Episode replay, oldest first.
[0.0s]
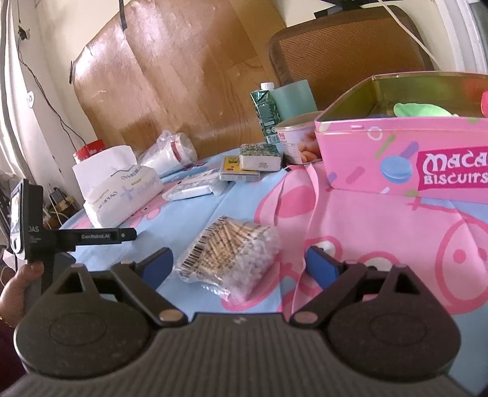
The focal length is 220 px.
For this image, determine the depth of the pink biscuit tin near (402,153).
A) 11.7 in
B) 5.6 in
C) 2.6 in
B

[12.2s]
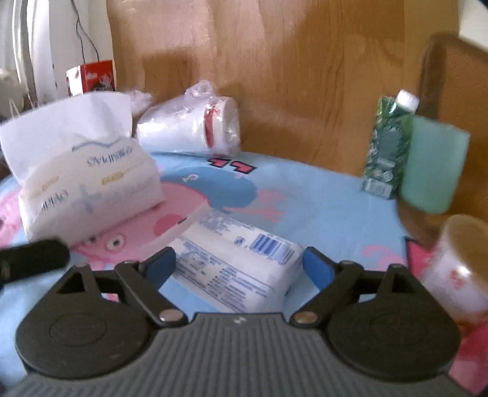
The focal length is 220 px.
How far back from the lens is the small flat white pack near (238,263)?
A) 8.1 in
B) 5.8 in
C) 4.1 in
B

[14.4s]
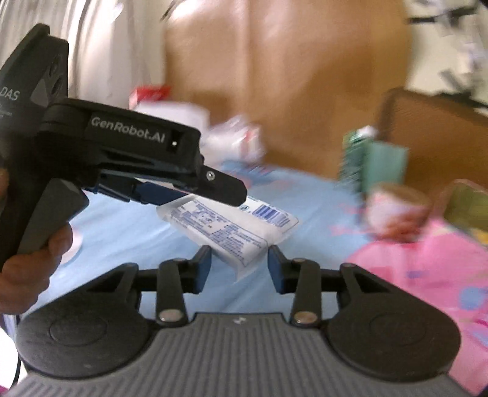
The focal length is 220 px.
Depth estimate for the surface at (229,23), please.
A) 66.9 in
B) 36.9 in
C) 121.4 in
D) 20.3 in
D

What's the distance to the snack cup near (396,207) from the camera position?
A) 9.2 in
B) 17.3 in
A

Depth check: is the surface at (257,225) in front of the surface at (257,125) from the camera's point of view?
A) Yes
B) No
A

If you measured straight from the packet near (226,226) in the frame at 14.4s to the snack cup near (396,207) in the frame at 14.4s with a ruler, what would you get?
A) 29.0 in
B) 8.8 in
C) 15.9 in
B

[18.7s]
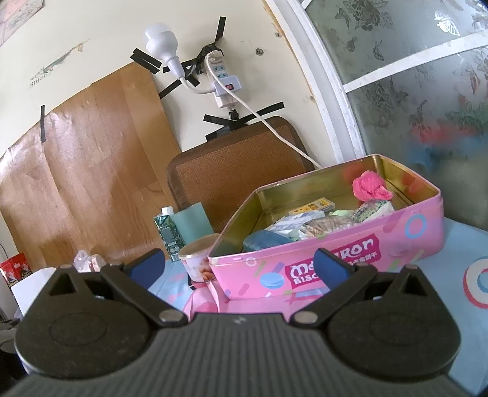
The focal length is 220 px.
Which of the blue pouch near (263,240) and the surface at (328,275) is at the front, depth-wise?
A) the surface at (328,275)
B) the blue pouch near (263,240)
A

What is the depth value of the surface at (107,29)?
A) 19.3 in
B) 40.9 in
A

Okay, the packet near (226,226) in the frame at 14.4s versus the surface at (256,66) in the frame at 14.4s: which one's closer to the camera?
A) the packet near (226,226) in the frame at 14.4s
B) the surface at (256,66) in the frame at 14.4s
A

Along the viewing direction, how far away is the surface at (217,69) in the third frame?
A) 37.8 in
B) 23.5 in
B

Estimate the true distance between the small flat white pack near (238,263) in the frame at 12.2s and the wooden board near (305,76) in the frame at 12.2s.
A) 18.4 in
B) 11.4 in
B

